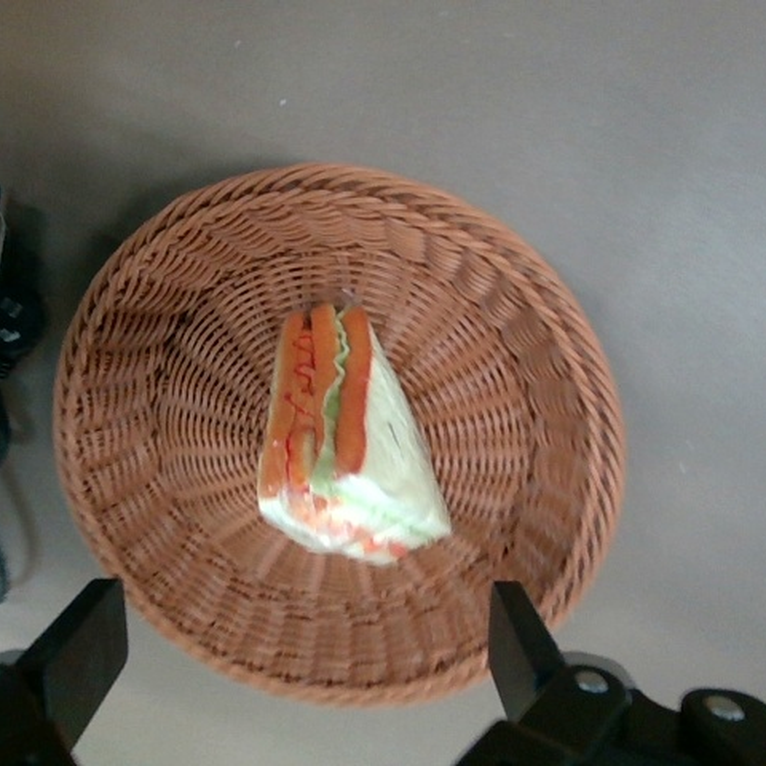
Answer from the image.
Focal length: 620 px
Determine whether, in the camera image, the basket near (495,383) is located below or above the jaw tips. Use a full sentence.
The basket near (495,383) appears above the jaw tips in the camera image.

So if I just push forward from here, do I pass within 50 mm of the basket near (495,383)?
No

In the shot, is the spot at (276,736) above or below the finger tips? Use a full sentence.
In the shot, the spot at (276,736) is below the finger tips.

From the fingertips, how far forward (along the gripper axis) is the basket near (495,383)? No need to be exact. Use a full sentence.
To be level with the basket near (495,383), the gripper must still advance 0.17 m.

